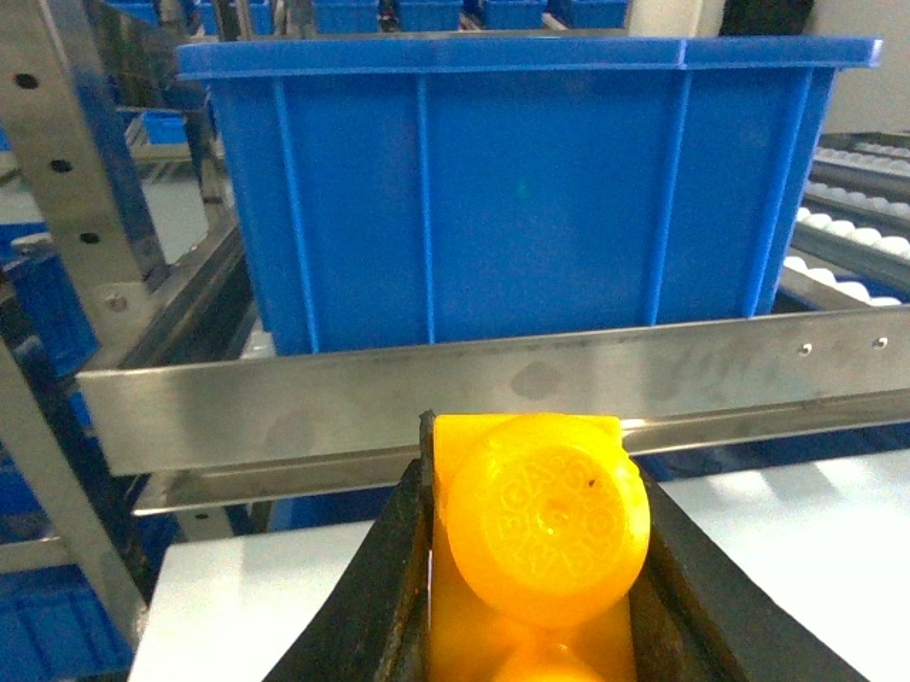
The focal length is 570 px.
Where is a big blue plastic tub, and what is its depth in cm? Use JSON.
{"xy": [457, 188], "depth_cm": 29.5}
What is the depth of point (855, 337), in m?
0.367
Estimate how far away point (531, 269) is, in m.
0.322
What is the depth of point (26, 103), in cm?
33.3
